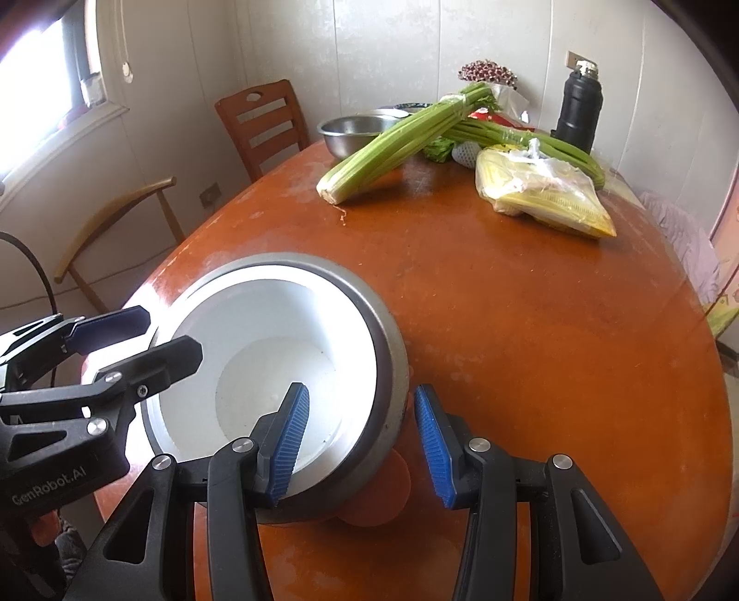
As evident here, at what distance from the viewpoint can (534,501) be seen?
0.06 metres

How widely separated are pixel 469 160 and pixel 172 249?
3.341ft

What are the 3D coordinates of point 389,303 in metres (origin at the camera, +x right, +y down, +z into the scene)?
(0.021, -0.011, 0.244)

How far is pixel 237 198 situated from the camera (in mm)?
397

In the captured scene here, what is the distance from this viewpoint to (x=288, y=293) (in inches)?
5.45

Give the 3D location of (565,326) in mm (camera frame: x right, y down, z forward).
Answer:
(189, 9, 220)

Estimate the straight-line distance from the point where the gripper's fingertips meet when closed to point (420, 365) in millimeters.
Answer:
86

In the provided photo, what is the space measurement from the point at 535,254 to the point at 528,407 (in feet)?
0.62

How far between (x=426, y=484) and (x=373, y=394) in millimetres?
95

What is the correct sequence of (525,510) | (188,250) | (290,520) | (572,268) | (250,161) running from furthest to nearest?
(250,161) > (188,250) > (572,268) > (525,510) > (290,520)

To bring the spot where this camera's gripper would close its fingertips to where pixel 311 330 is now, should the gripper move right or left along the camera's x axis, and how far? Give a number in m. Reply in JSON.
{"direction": "left", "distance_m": 0.029}

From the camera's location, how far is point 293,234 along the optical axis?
317 millimetres

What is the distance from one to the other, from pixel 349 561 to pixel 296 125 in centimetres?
133.7

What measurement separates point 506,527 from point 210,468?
0.254 ft

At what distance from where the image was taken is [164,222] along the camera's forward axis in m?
0.81

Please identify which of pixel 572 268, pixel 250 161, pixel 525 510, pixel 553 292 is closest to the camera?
pixel 525 510

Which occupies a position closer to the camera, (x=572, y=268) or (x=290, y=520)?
(x=290, y=520)

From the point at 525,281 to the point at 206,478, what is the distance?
29.7cm

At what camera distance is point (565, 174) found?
31.0 centimetres

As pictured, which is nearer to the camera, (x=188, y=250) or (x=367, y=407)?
(x=367, y=407)

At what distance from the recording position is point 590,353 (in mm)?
200

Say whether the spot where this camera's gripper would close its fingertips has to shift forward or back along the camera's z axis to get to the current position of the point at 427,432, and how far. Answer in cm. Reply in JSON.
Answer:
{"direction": "back", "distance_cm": 3.1}

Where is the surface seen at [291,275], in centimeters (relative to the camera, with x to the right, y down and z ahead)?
(-3.5, -2.0, 13.5)

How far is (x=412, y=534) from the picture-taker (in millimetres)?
133

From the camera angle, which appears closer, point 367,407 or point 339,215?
point 367,407

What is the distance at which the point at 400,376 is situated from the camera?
0.12 meters

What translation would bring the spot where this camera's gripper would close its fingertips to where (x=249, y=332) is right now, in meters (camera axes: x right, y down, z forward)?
(-0.066, -0.027, 0.023)
